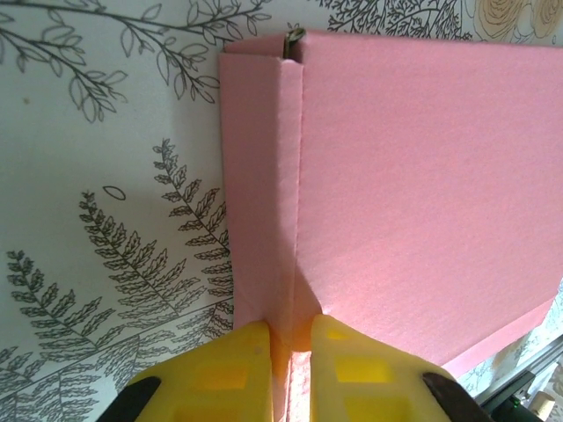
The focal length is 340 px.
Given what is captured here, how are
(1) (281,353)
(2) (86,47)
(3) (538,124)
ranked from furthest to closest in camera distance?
(3) (538,124)
(1) (281,353)
(2) (86,47)

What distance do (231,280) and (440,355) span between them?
10.4cm

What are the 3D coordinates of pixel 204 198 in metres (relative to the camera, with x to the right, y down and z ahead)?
(-0.021, -0.003, 0.090)

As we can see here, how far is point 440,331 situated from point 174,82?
0.133 metres

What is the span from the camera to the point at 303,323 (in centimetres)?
8.7

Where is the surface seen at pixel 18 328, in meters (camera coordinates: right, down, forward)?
(-0.059, 0.026, 0.076)

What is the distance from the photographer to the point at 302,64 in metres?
0.062

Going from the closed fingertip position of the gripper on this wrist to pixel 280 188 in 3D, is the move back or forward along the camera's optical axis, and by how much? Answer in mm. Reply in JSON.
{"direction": "back", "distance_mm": 23}

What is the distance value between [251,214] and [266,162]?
17 millimetres

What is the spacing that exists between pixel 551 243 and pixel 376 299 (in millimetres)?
127

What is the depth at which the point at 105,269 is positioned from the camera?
0.082m

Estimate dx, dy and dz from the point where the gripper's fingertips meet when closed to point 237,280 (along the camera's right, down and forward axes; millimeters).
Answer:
(-16, -14, 7)

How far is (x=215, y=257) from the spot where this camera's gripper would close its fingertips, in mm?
31

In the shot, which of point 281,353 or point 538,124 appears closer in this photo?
point 281,353

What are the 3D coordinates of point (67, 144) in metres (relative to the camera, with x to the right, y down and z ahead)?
(-0.043, -0.013, 0.068)

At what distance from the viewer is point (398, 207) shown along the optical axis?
9.2cm

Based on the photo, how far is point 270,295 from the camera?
84mm

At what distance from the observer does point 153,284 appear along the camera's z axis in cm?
9.1

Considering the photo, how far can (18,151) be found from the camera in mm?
64

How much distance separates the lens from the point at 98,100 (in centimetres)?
6.8

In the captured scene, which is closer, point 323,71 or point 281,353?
point 323,71

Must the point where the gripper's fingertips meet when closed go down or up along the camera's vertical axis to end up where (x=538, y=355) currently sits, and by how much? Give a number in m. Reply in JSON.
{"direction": "down", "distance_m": 0.175}

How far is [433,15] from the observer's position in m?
0.111

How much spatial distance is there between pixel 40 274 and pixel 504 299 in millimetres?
186

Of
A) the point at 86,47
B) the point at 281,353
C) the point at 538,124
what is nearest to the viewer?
the point at 86,47

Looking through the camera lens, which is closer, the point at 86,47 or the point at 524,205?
the point at 86,47
